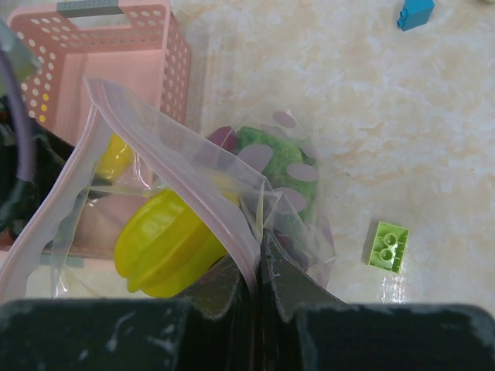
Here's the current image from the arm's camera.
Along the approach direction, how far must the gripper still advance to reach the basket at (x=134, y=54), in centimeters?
35.2
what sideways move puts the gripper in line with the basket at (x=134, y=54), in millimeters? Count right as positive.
-174
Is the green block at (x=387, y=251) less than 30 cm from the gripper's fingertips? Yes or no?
Yes.
